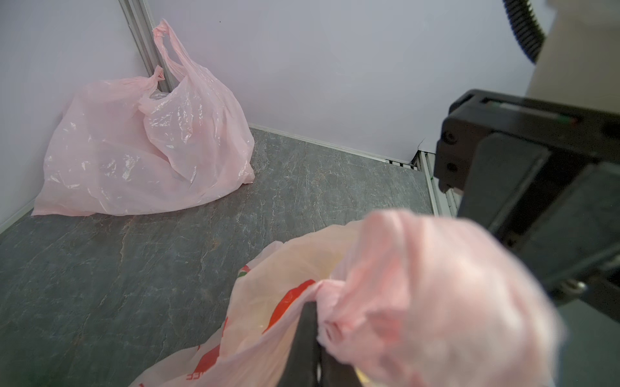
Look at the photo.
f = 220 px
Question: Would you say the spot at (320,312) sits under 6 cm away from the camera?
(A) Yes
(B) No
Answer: B

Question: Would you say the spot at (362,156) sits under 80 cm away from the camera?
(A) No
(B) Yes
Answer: B

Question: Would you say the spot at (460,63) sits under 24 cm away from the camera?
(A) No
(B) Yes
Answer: A

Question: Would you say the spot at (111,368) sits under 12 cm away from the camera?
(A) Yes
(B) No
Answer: B

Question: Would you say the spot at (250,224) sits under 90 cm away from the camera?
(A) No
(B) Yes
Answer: B

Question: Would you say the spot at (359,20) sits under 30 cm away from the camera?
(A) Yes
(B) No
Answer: B

